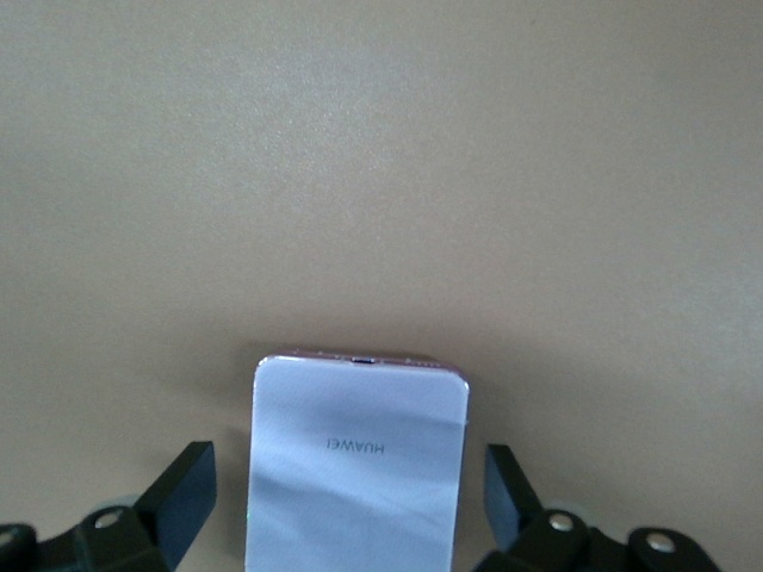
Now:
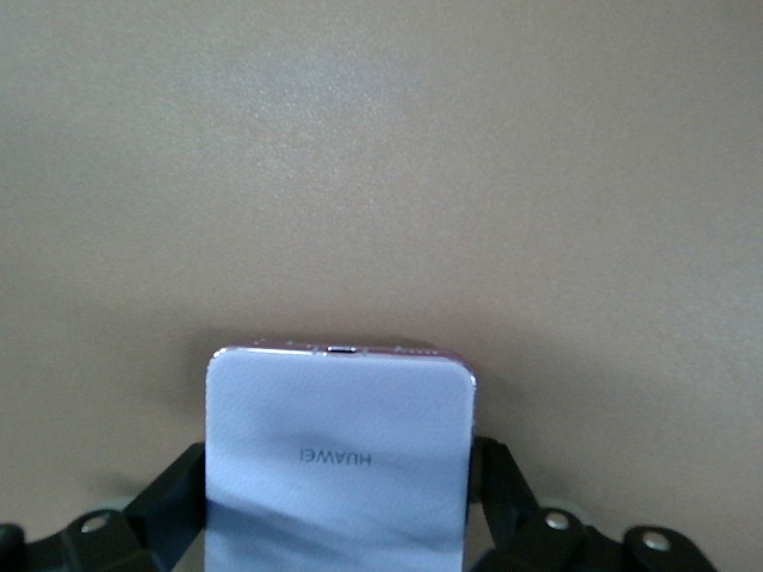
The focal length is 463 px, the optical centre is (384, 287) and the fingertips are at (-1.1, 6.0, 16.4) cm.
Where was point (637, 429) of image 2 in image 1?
[623, 429]
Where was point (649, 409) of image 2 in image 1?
[634, 410]
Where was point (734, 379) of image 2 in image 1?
[719, 381]
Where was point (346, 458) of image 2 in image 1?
[364, 447]
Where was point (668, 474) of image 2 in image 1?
[652, 469]
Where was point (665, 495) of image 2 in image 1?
[651, 487]
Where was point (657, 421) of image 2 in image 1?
[642, 421]
